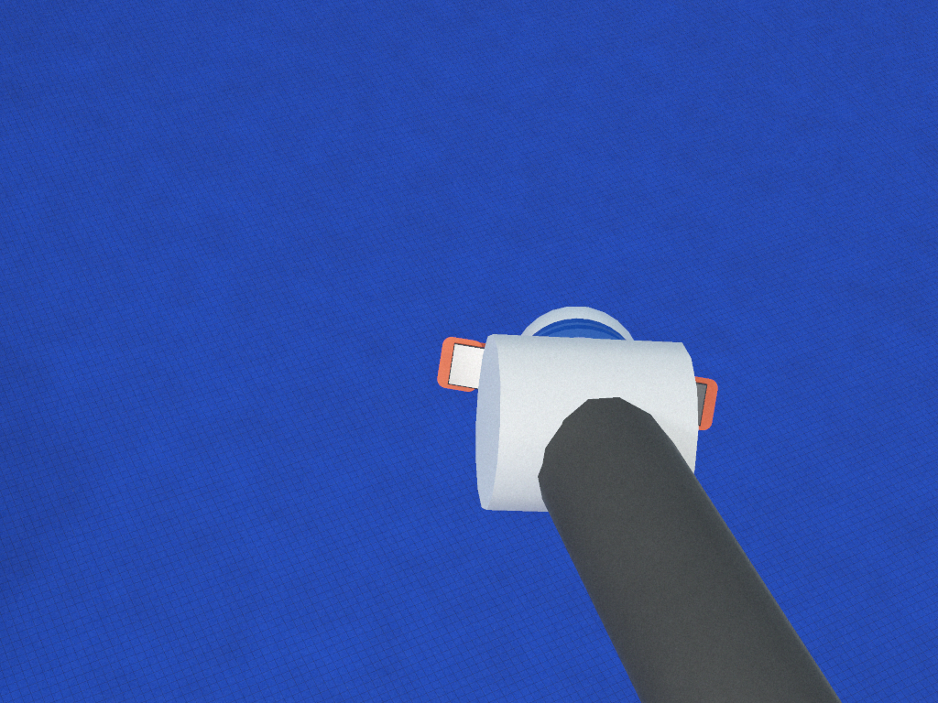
The point at (459,233) — depth in meters?

~2.30 m

Which of the two, the point at (211,412) or the point at (787,628), is further from the camera?

the point at (211,412)

depth from camera for the point at (763,296)
Report lengths in meters.

~2.28 m

